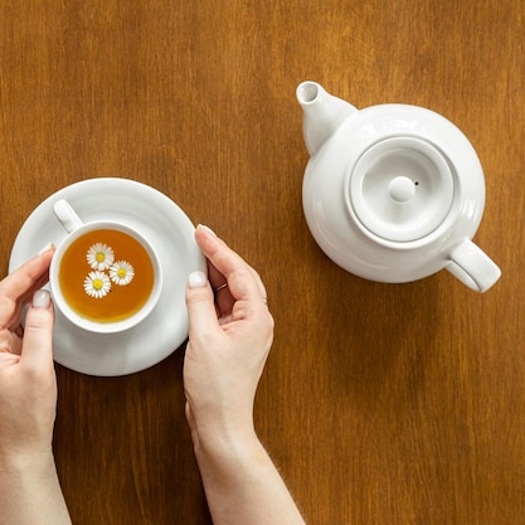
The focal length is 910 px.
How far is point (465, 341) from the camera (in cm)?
75.9
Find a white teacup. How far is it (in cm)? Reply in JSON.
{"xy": [103, 273], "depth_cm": 70.1}
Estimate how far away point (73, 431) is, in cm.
74.4
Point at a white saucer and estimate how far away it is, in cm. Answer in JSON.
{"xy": [168, 249], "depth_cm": 72.0}
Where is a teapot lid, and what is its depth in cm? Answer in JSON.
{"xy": [402, 189], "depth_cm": 64.0}
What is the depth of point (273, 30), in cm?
74.4
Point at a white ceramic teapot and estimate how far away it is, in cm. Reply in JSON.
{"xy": [393, 190], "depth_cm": 64.4}
